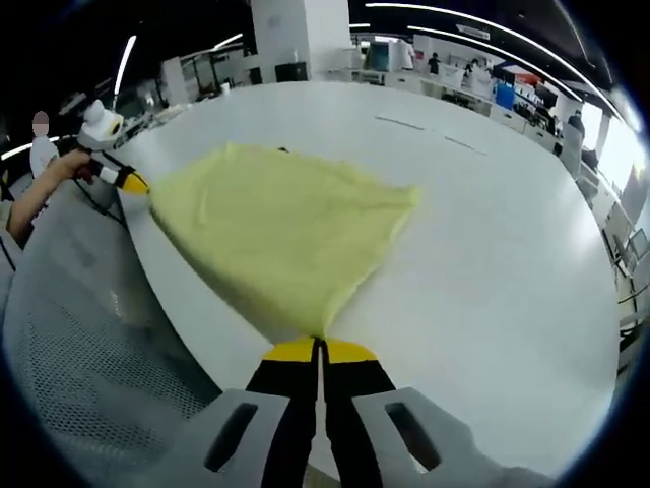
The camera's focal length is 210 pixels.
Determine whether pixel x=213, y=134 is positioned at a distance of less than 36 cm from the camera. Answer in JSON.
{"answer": false}
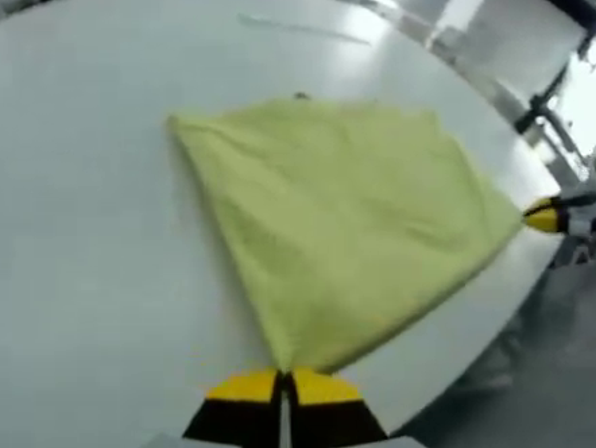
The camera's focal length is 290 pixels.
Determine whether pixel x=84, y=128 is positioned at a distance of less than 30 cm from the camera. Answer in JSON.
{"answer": true}
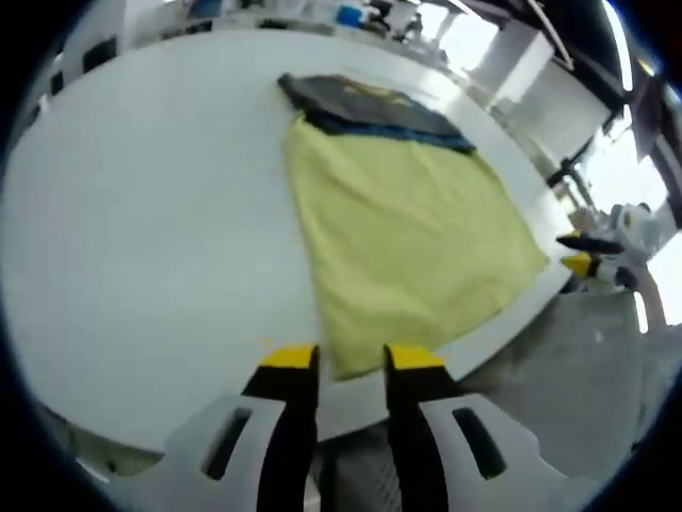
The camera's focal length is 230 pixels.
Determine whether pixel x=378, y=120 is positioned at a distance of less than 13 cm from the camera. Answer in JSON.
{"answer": false}
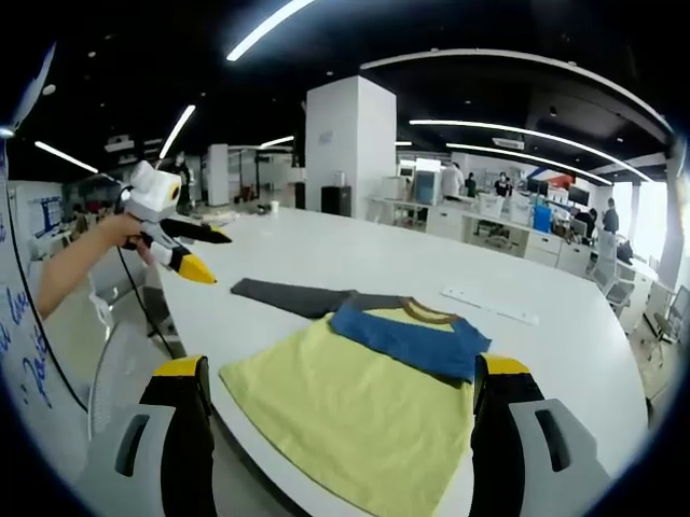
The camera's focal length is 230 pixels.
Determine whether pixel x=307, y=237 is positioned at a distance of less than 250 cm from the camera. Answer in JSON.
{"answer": true}
